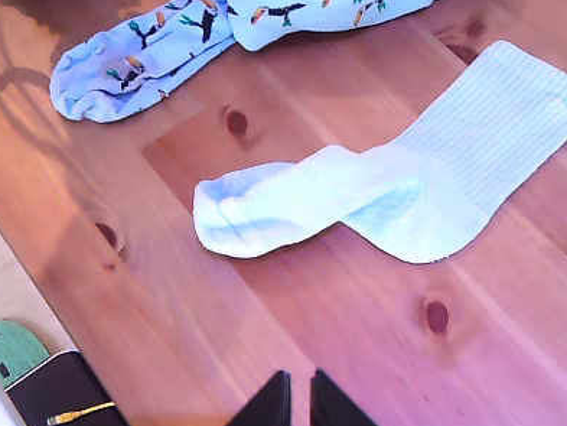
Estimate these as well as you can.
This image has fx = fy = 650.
Quick one: depth of the point at (2, 327)? Answer: 1140 millimetres.
Quick one: depth of the point at (163, 215)? Answer: 355 millimetres.
Quick one: depth of the point at (488, 406)? Answer: 303 millimetres.
Quick one: depth of the point at (416, 20)? Answer: 412 millimetres.
Quick one: depth of the point at (368, 266)? Answer: 337 millimetres.
Quick one: depth of the point at (248, 213)? Answer: 329 millimetres.
What is the direct line distance between the point at (368, 266) and the point at (2, 327)? Answer: 981 millimetres.
